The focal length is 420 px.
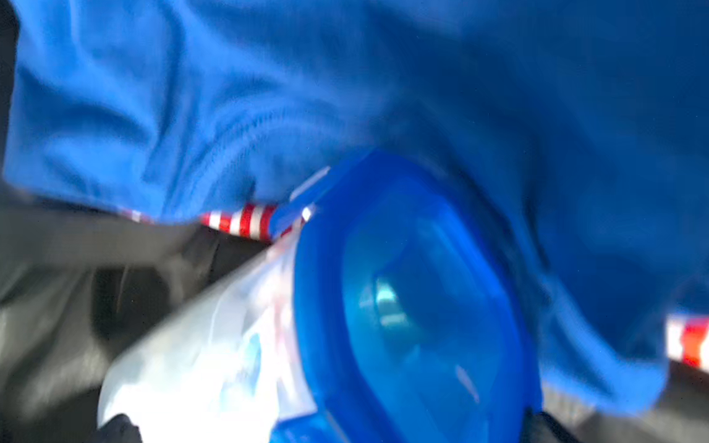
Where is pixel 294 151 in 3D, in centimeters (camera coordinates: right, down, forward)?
(-2.1, -2.3, 14.5)

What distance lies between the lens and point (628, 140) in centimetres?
10.3

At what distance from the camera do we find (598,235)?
11.1 centimetres

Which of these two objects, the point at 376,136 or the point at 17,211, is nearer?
the point at 376,136

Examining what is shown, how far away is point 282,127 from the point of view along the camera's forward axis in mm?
139

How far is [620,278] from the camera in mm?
111

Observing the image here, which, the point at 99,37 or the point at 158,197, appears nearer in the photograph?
the point at 99,37

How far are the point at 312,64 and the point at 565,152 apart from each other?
72mm

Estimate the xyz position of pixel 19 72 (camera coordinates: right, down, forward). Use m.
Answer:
(-0.122, -0.051, 0.139)

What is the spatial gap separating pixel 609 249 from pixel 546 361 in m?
0.037

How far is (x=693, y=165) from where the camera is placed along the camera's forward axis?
9.7 centimetres

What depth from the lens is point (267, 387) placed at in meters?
0.096

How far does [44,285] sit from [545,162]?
0.189 meters

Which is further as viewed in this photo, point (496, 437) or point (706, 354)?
point (706, 354)

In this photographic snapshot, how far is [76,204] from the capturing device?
0.162 metres

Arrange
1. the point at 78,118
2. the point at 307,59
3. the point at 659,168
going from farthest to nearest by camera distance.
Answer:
1. the point at 78,118
2. the point at 307,59
3. the point at 659,168

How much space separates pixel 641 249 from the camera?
0.106 meters

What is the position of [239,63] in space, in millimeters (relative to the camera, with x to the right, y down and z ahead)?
(-36, -47, 126)

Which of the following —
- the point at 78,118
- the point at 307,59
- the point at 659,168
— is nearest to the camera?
the point at 659,168

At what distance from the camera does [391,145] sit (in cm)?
12.9

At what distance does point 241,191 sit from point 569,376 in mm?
122

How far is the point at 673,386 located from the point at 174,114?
0.180 metres

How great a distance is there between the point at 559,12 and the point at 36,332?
0.211m
